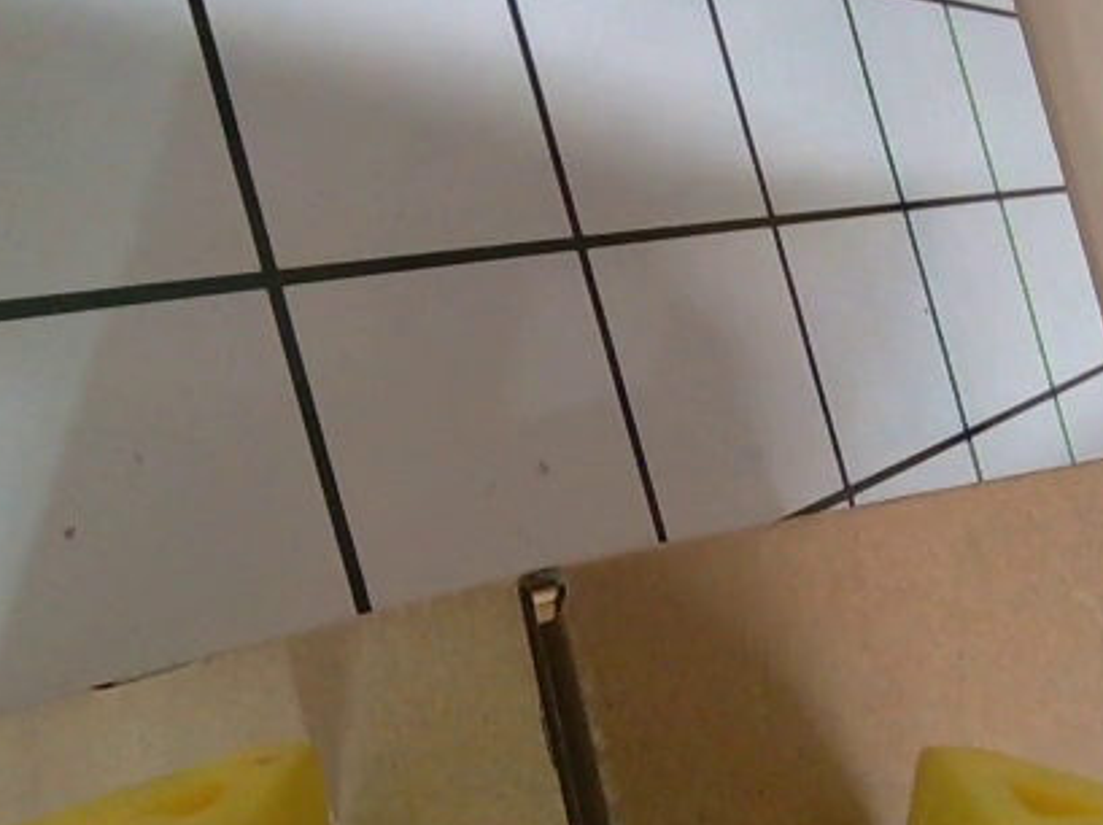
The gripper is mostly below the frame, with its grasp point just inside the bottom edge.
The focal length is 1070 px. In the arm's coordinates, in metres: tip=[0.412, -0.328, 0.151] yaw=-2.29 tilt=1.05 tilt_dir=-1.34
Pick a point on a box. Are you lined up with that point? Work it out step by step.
Box: at (618, 777)
Going straight down, the gripper lands at: (615, 796)
Gap right in the image ≈ -0.001 m
Gap up in the image ≈ 0.002 m
Image right, in the arm's axes = (cos(yaw), sin(yaw)) = (cos(-2.29), sin(-2.29)) = (-0.659, -0.752)
Image up, in the arm's axes = (-sin(yaw), cos(yaw)) = (0.752, -0.659)
Move = gap right × image right + gap up × image up = -0.001 × (-0.659, -0.752) + 0.002 × (0.752, -0.659) = (0.002, -0.001) m
Goal = tip + move = (0.412, -0.328) + (0.002, -0.001) = (0.414, -0.329) m
Distance to move = √(0.002² + (-0.001)²) = 0.002 m
Lined up (within 0.02 m)? 0.002 < 0.02, so yes
